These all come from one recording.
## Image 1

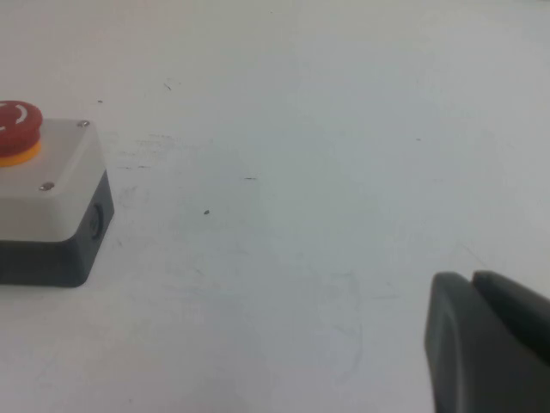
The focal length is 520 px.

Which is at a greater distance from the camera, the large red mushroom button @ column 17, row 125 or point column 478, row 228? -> point column 478, row 228
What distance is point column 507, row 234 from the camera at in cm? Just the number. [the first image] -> 32.1
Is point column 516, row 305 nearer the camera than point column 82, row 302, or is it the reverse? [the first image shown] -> point column 516, row 305
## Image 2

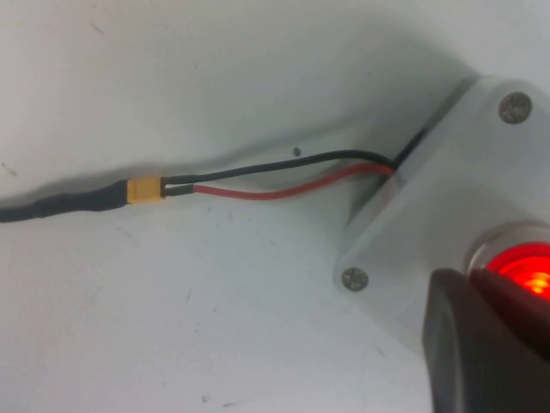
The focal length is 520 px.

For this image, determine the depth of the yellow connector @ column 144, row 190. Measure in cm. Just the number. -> 21.8
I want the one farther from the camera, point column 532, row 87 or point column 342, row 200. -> point column 342, row 200
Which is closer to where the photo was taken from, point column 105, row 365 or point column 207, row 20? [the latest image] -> point column 207, row 20
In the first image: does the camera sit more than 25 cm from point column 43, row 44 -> Yes.
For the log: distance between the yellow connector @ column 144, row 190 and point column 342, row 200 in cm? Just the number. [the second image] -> 8.2
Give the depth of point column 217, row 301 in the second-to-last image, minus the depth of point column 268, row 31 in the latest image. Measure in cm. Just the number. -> 8.5
